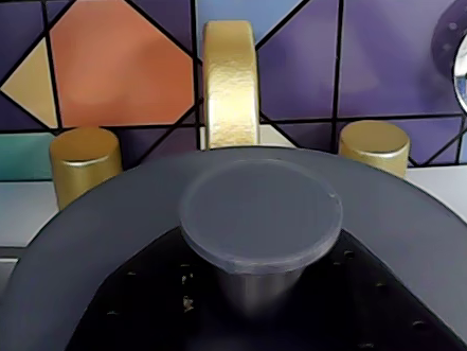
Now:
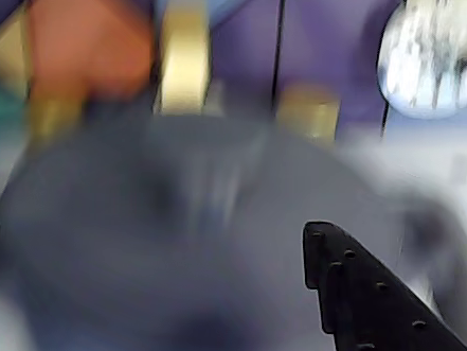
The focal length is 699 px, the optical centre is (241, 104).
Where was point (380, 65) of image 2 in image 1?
[455, 76]
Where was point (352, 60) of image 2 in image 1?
[421, 72]
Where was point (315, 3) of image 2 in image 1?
[377, 9]
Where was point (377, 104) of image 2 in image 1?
[452, 121]
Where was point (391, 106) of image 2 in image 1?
out of view
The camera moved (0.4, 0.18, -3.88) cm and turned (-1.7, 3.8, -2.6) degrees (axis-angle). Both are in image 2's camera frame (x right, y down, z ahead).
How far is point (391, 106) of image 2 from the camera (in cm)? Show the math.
In image 1: out of view, so can't triangulate
Depth ~ 33.8 cm
